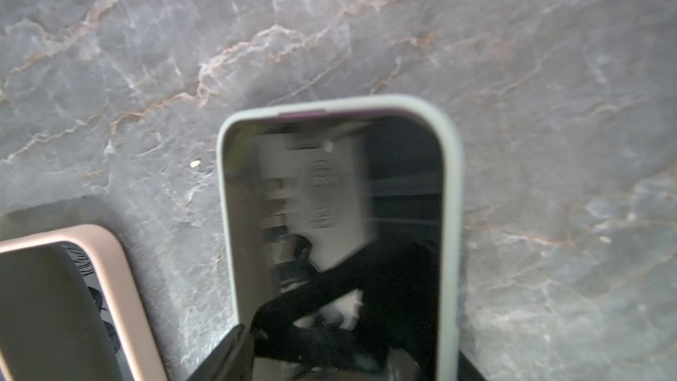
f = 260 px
Hey, is the phone at [53, 296] within 5.6 cm of your fingertips right now?
Answer:
no
